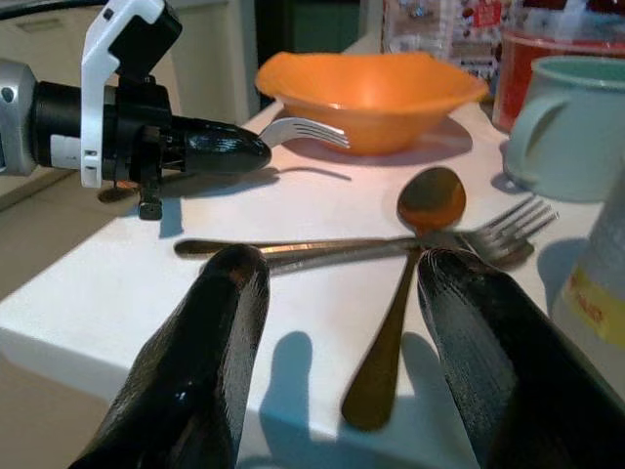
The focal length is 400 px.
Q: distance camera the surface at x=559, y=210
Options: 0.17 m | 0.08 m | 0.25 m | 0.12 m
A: 0.25 m
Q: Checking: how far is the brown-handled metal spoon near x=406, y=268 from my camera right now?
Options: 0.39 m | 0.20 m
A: 0.20 m
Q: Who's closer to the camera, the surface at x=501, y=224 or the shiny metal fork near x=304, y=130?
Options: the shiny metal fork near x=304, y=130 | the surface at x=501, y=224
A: the surface at x=501, y=224
